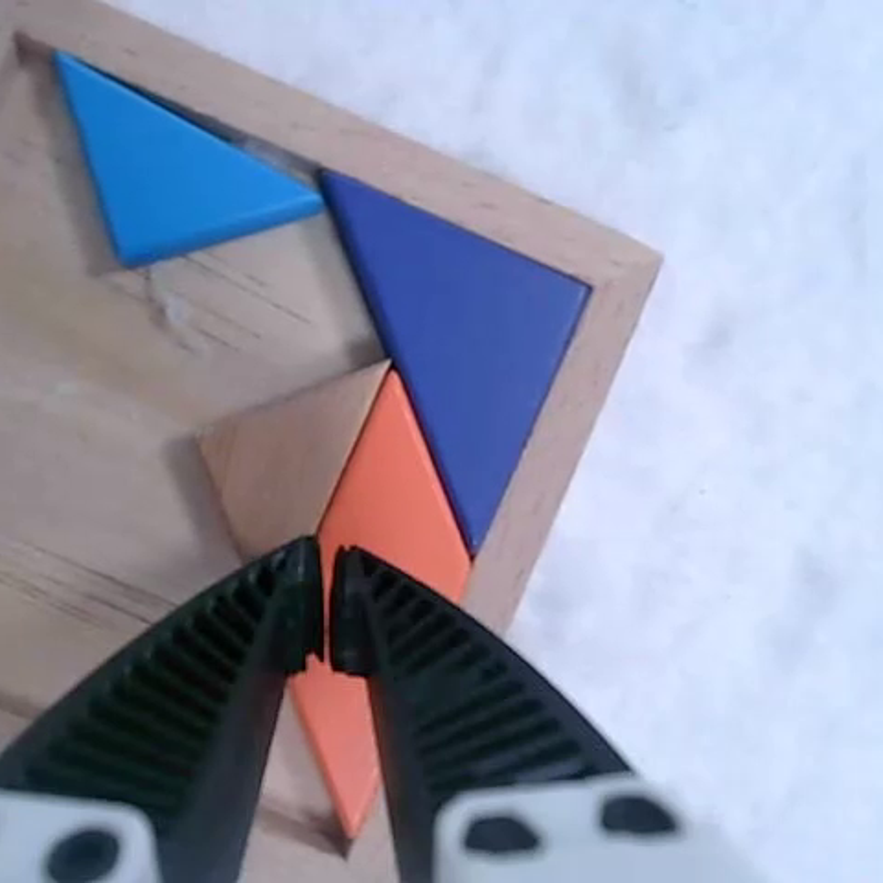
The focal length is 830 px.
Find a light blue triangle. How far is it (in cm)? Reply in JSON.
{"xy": [181, 192], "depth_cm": 13.4}
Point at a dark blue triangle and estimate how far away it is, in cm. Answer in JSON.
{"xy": [475, 321], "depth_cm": 13.7}
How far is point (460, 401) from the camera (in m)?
0.137
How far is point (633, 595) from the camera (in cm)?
14.8
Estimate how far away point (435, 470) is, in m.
0.137
